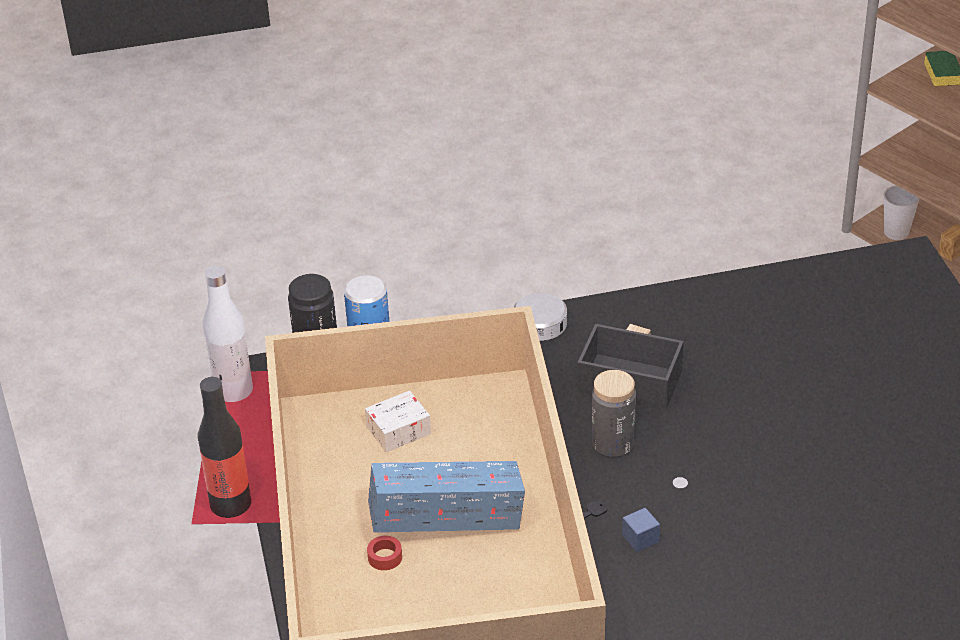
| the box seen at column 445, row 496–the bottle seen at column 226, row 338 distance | 1.5 ft |
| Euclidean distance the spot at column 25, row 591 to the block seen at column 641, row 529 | 2.9 ft |
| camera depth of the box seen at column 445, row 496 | 8.5 ft |
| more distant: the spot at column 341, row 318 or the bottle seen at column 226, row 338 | the spot at column 341, row 318 |
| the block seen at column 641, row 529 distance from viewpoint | 8.6 ft |
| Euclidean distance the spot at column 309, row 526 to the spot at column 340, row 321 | 4.4 ft |
